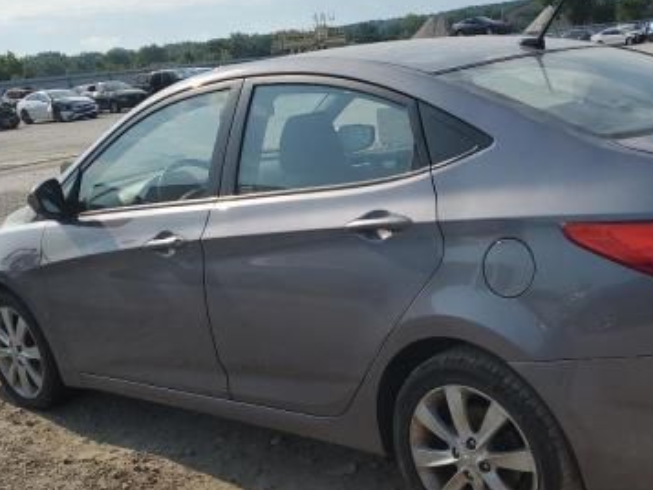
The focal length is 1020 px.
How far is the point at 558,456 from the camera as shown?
305 cm

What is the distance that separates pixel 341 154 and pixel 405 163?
1.11 ft

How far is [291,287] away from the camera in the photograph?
3.73m

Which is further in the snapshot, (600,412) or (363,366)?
(363,366)

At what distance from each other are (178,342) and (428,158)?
1491 mm

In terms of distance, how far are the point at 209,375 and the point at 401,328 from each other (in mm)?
1153

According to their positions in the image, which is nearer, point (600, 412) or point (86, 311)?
point (600, 412)

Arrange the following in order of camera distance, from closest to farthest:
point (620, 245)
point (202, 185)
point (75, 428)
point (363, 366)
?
1. point (620, 245)
2. point (363, 366)
3. point (202, 185)
4. point (75, 428)

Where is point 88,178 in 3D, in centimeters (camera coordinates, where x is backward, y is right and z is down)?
(-491, -111, -31)

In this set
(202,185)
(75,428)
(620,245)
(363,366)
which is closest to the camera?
(620,245)

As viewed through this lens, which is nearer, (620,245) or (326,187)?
(620,245)

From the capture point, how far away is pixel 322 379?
3.73 metres

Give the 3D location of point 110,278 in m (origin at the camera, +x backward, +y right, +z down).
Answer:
(-4.59, -0.95, 0.15)

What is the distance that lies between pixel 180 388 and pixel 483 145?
1.84m

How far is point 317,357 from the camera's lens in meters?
3.71

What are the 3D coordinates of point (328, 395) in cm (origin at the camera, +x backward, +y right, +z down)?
(-373, 1, 56)

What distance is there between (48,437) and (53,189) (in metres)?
1.22

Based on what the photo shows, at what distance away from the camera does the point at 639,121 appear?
334 centimetres

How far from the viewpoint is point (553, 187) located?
3041mm

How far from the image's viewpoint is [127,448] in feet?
15.9

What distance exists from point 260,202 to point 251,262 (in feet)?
0.78

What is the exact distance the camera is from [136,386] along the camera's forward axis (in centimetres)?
464

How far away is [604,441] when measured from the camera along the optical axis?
9.67ft
